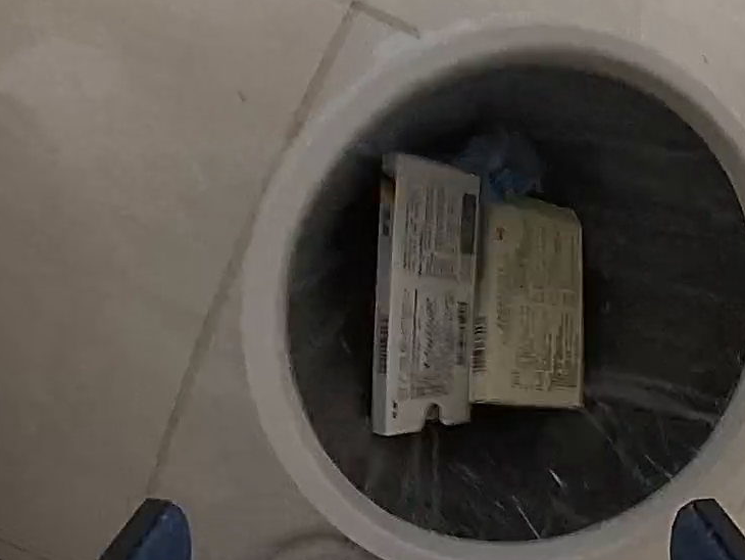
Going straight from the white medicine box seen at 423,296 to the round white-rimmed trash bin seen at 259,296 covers 12.1 cm.
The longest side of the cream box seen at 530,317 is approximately 13.0 cm.
